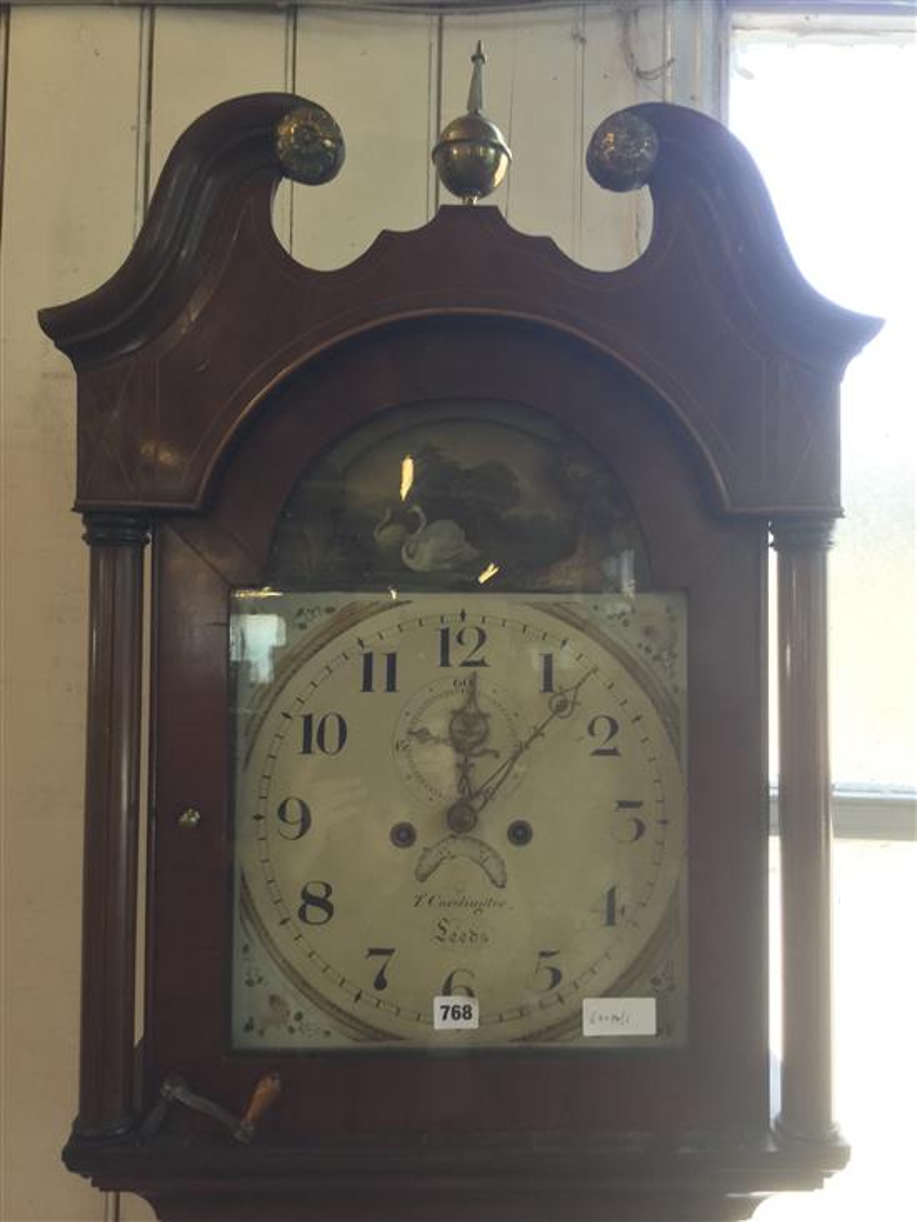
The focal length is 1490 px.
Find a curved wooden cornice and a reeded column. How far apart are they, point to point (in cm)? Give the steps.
Curved wooden cornice: pixel (447, 267), depth ≈ 103.9 cm
Reeded column: pixel (109, 822), depth ≈ 104.4 cm
Difference in the image plane ≈ 45.5 cm
Depth difference = 104.4 - 103.9 = 0.5 cm
Straight-line distance = √(difference in the image plane² + depth difference²) = √(45.5² + 0.5²) = 45.5 cm
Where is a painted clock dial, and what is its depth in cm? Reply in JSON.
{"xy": [450, 811], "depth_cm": 106.2}
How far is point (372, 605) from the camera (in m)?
1.068
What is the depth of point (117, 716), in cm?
104.9
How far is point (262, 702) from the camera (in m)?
1.066
